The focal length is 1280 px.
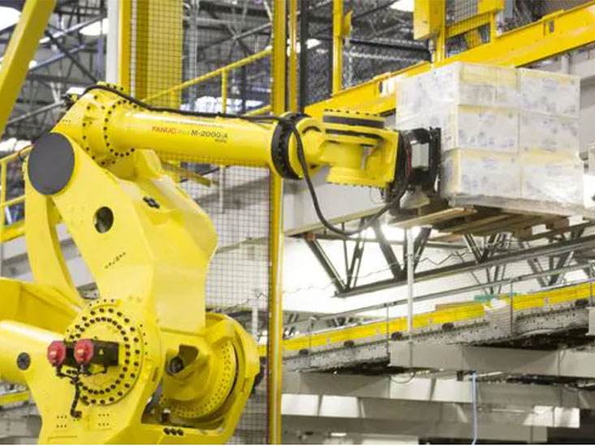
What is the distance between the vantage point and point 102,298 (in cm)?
792

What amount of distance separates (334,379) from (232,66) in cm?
525

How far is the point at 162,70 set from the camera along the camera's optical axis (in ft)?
36.0

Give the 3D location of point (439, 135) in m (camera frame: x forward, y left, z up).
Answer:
(7.63, -0.85, 0.53)

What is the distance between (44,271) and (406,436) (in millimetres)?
11322

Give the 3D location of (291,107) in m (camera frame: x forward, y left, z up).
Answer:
(10.87, 0.06, 0.98)

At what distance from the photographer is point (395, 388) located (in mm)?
16179

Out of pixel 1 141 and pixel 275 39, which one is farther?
pixel 1 141

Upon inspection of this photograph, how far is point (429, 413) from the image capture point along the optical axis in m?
17.2

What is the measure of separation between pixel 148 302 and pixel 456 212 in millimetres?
1924

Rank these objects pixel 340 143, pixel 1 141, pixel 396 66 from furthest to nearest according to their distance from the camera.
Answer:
1. pixel 1 141
2. pixel 396 66
3. pixel 340 143

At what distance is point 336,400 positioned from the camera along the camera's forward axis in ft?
54.9

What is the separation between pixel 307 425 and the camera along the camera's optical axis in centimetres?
1786

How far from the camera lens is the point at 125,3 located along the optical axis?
10.9 metres

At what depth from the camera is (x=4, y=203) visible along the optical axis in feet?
49.7

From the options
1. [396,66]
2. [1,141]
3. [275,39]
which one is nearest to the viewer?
[275,39]

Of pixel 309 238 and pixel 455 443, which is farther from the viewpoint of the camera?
pixel 455 443

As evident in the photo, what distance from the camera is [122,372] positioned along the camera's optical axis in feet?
24.8

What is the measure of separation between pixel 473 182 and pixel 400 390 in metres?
9.14

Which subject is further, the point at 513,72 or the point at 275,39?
the point at 275,39

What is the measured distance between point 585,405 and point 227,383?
389 inches

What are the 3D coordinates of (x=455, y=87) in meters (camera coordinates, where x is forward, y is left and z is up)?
(7.67, -0.95, 0.81)

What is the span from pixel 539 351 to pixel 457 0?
4103mm
